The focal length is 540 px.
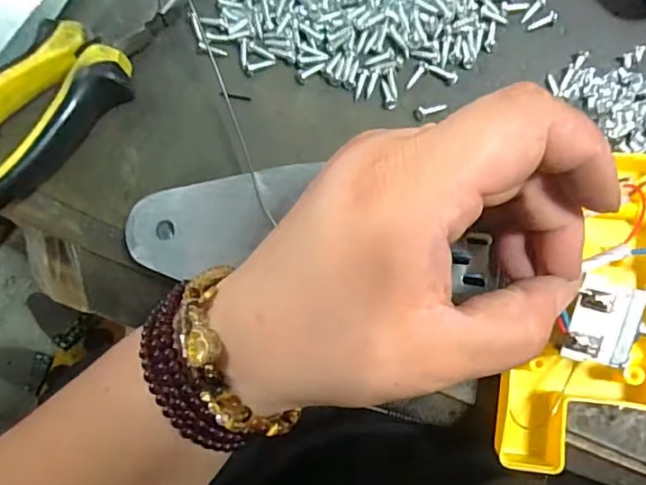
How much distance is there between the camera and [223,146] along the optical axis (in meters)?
0.262

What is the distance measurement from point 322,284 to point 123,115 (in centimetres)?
16.6

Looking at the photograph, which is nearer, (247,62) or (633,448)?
(633,448)

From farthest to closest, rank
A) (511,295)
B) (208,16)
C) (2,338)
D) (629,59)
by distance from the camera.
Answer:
1. (2,338)
2. (208,16)
3. (629,59)
4. (511,295)

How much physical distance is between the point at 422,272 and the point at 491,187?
1.08 inches

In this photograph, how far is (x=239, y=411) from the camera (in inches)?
6.19

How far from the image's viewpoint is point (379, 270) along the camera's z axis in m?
0.136

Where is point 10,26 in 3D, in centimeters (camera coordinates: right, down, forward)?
(-14.0, -9.7, 26.5)

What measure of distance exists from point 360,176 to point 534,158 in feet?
0.143

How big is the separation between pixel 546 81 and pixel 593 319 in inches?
4.70

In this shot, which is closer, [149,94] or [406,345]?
[406,345]

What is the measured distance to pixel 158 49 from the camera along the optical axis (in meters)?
0.270

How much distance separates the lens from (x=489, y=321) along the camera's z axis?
0.488 ft

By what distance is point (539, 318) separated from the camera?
15.2 centimetres

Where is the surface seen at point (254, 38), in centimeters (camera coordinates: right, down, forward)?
(-3.0, -9.4, 26.1)

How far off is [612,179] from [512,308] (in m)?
0.044

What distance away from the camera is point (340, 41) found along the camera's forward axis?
0.254 m

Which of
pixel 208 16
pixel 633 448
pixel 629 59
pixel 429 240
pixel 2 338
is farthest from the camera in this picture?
pixel 2 338

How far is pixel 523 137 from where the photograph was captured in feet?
0.423

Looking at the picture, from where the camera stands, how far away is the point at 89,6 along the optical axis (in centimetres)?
27.3

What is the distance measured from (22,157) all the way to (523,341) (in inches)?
8.60

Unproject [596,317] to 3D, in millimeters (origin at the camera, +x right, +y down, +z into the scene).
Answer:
(93, 26, 174)

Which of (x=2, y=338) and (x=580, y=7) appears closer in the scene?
(x=580, y=7)
